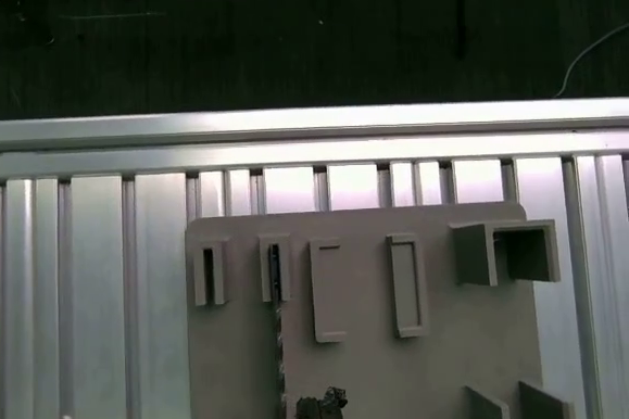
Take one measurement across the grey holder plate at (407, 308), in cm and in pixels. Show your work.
True size ~ 20.6 cm
Edges: (190, 355), (535, 337)
Apparent size = sqrt((535 - 190)**2 + (355 - 337)**2) = 345 px
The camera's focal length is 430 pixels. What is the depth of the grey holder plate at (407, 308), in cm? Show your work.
Depth = focal length * true size / apparent size = 430 * 20.6 / 345 = 25.7 cm
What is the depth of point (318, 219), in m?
0.26
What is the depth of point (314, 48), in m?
1.06
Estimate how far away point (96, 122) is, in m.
0.26
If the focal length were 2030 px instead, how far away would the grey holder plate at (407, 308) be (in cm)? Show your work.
Depth = focal length * true size / apparent size = 2030 * 20.6 / 345 = 121.2 cm
